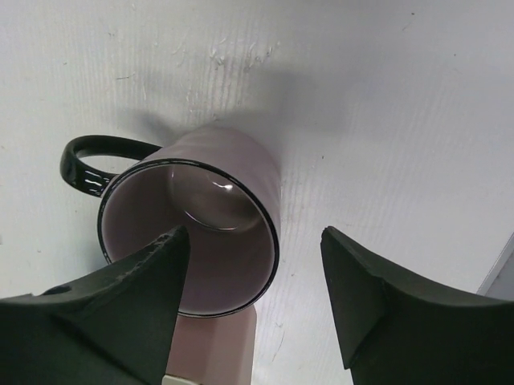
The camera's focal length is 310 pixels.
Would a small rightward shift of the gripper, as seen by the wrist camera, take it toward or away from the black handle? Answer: away from
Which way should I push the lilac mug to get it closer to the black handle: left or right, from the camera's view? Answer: left
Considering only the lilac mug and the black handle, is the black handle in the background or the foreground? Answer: the foreground
